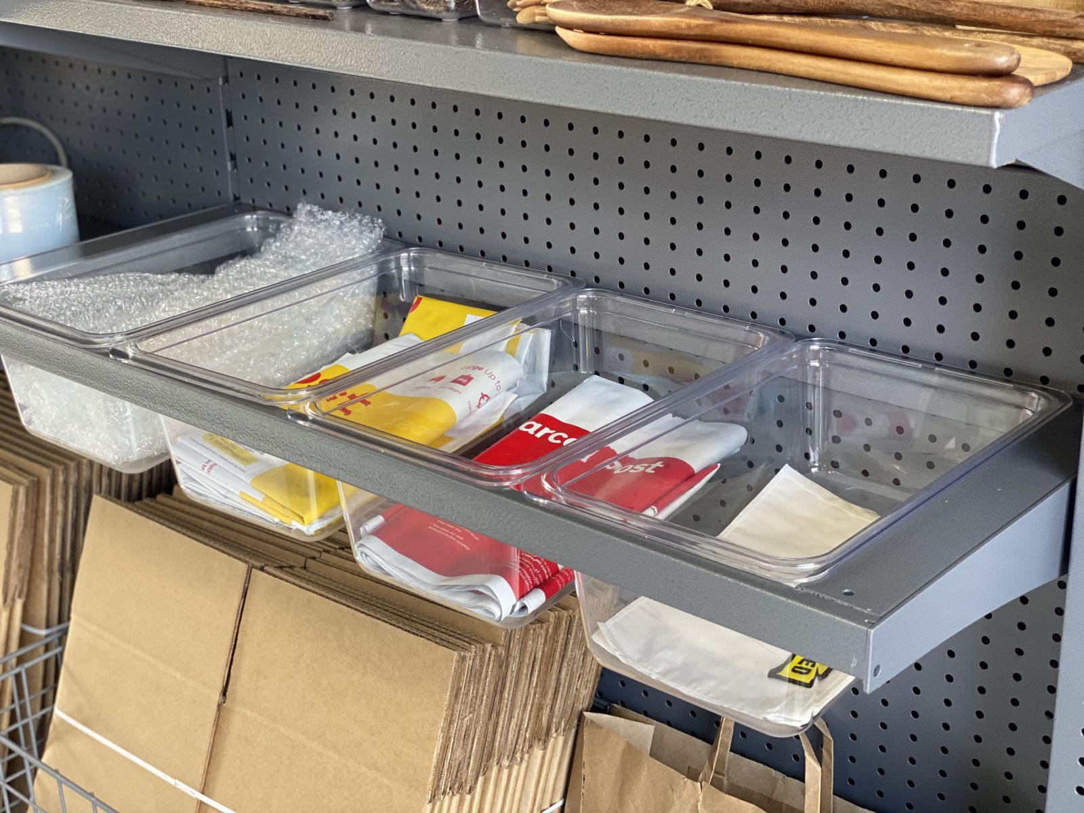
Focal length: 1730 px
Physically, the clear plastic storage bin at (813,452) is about 13.8 in in length.
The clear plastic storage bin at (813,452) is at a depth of 47.0 in.
